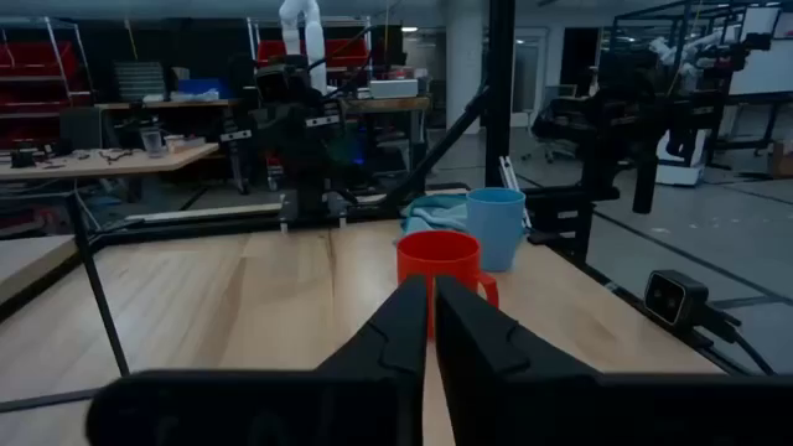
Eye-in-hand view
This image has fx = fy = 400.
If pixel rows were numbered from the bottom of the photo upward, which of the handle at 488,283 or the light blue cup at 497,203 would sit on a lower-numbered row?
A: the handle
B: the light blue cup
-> A: the handle
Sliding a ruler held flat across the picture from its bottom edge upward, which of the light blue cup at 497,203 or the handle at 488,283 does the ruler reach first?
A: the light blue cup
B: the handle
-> B: the handle
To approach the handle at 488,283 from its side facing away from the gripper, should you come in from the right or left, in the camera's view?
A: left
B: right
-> B: right
